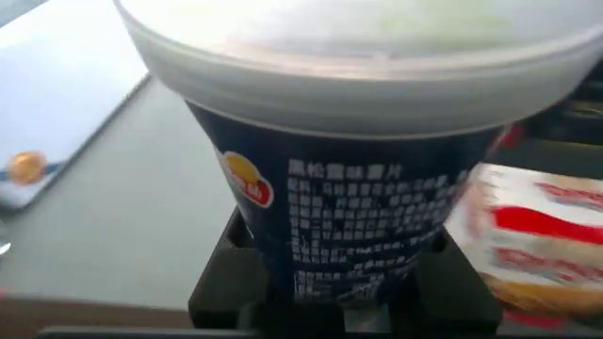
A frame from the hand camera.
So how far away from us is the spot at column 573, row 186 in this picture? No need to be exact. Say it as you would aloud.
eight inches
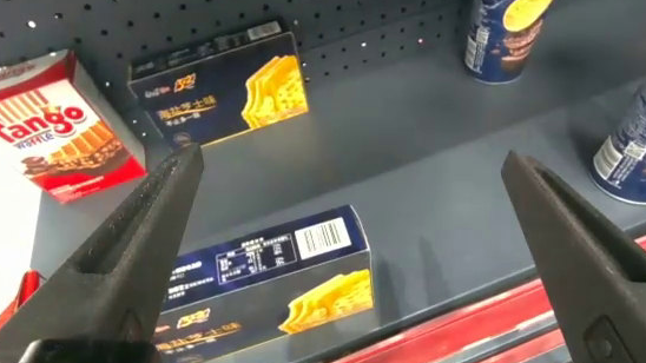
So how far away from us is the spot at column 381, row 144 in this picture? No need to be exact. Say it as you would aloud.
sixteen inches
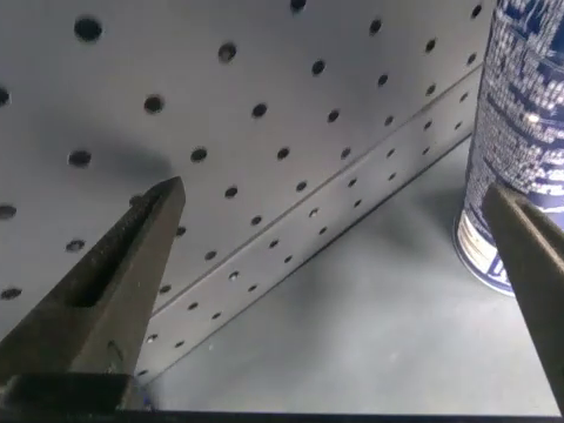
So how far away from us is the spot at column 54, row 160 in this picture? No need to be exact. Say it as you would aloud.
four inches
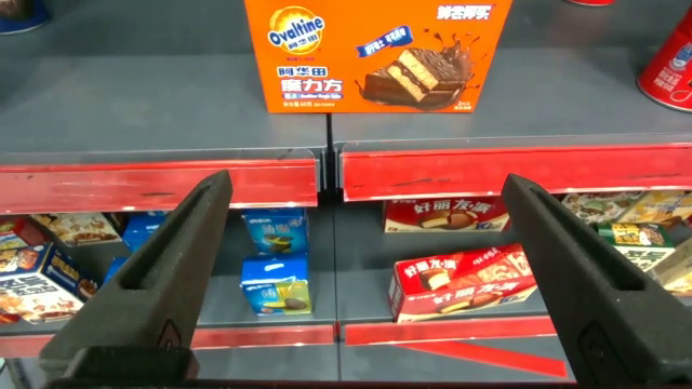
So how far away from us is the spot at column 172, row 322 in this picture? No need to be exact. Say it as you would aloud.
three inches
